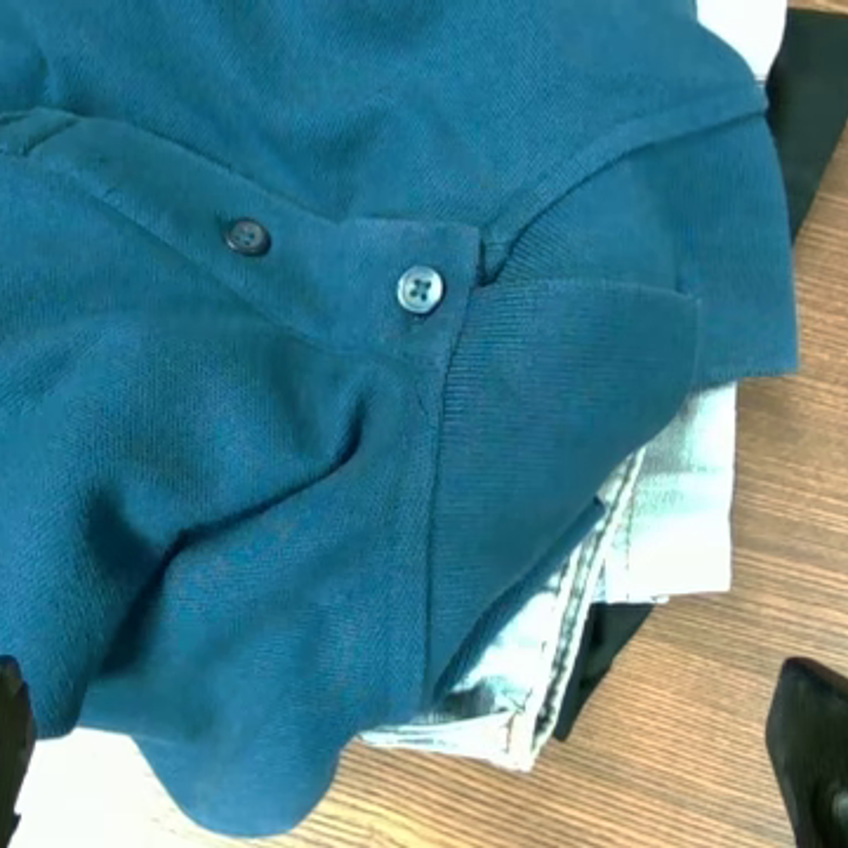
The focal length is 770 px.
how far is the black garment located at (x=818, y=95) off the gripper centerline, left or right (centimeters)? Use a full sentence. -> Taken left-right from the claw, the black garment located at (x=818, y=95) is located 13.2 centimeters right.
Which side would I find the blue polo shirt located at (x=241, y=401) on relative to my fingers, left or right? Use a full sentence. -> Relative to my fingers, the blue polo shirt located at (x=241, y=401) is on my left.
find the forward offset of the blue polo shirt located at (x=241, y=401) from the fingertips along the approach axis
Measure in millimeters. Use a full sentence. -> Along where the gripper points, the separation between its tips and the blue polo shirt located at (x=241, y=401) is 84 millimeters.
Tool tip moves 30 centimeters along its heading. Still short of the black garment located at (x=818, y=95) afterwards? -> no
